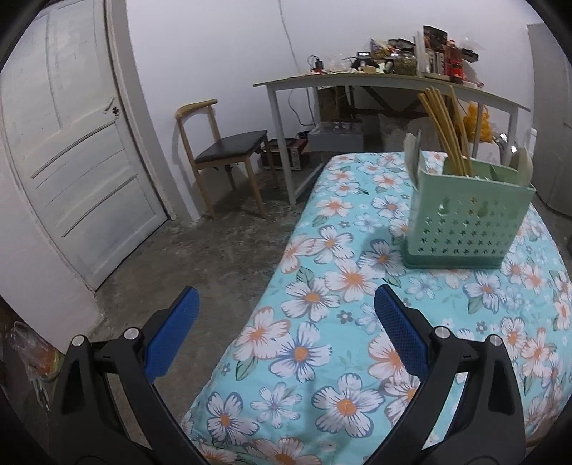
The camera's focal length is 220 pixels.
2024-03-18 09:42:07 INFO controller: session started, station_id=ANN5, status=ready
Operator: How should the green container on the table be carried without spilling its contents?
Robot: Keep it upright and level.
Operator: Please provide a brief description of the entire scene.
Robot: The photo shows a room with a concrete-like floor, pale walls and a light-coloured door on the left. In the foreground, two dark gripper fingers with blue pads extend towards a covered table on which a filled container stands. A chair and a higher, cluttered table are visible in the background.
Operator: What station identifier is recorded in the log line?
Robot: ANN5
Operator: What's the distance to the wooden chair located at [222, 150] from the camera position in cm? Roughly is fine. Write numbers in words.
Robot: One hundred nine centimetres
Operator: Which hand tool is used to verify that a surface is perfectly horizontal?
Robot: A spirit level.
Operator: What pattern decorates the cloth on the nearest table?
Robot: The cloth bears a pattern of large flowers.
